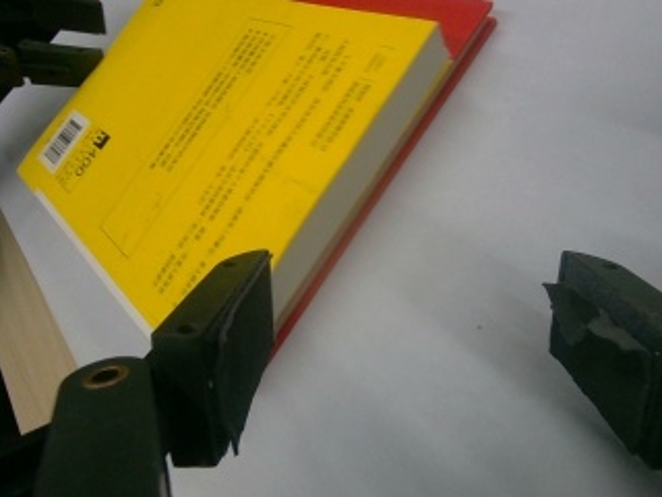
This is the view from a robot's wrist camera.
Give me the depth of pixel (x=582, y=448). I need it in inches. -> Its depth is about 4 inches.
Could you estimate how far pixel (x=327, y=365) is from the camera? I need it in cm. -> Roughly 15 centimeters from the viewpoint.
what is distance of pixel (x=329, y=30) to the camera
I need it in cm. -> I'd say 18 centimeters.
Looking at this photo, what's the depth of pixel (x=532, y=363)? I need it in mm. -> That's 121 millimeters.
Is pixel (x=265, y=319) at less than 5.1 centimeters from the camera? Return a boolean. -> False
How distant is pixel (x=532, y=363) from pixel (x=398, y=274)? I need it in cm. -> 5 centimeters
